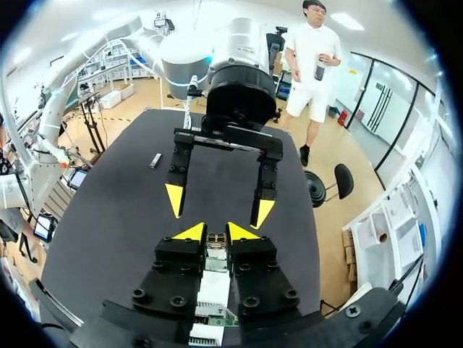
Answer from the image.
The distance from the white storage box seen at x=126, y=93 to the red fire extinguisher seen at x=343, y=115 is 526.9 centimeters.
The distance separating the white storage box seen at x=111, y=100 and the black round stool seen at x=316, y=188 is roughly 337.6 centimeters.
